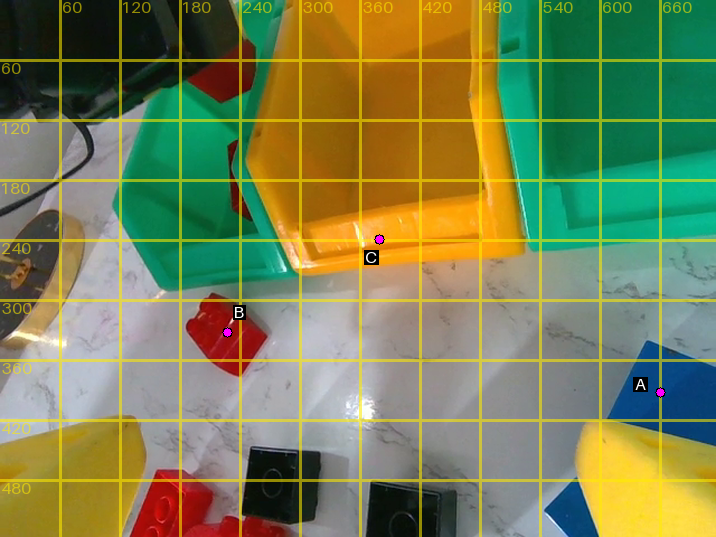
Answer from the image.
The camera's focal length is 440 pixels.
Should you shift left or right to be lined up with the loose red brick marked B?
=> left
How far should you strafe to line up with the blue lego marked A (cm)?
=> 9.4 centimeters to the right
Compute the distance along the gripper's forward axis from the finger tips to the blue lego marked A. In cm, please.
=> about 4.0 centimeters
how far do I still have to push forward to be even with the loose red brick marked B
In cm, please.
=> about 15.9 centimeters
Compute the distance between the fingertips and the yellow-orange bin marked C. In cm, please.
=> about 12.9 centimeters
